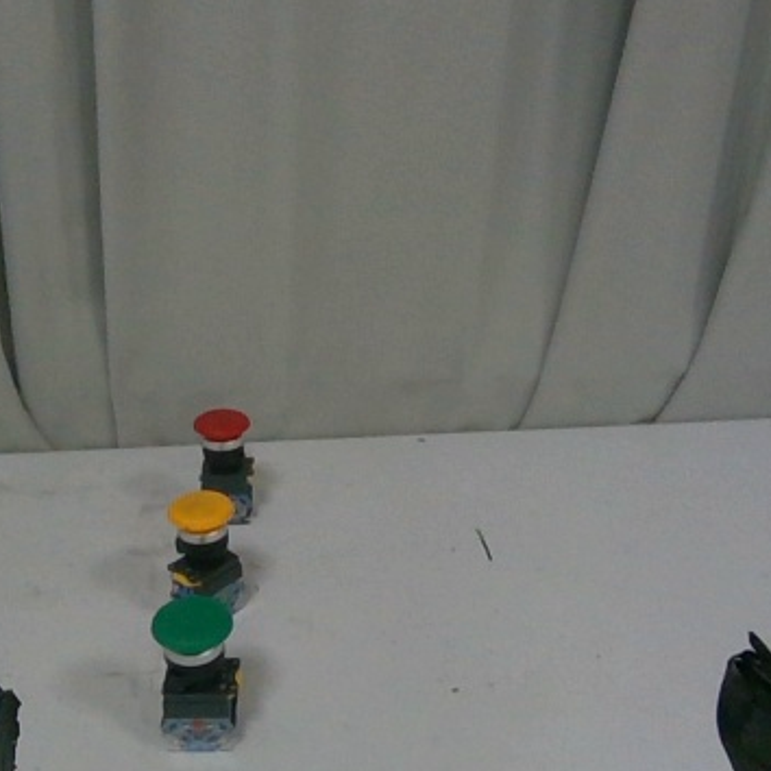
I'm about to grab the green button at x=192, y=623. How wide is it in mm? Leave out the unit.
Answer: 36
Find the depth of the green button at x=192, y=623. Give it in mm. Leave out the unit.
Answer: 403
